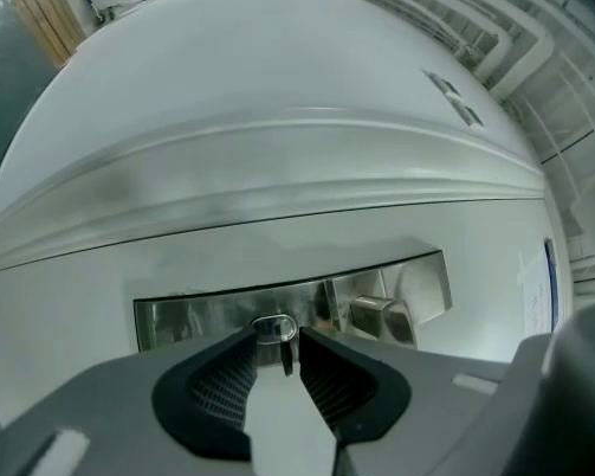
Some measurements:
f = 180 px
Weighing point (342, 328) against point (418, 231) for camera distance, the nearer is point (342, 328).
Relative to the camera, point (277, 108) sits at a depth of 19.5 cm.
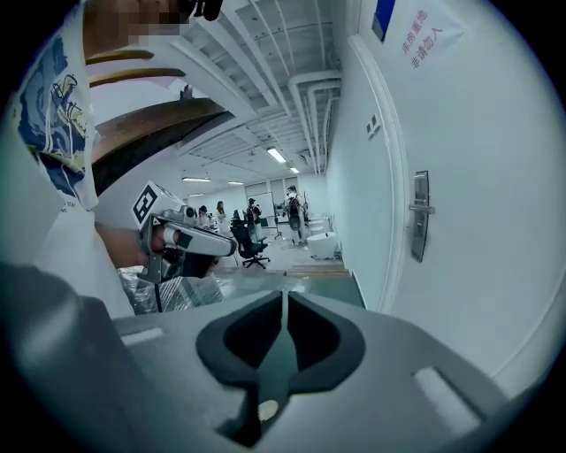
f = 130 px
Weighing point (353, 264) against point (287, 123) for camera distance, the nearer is point (353, 264).
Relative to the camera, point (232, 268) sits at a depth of 221.3 cm.
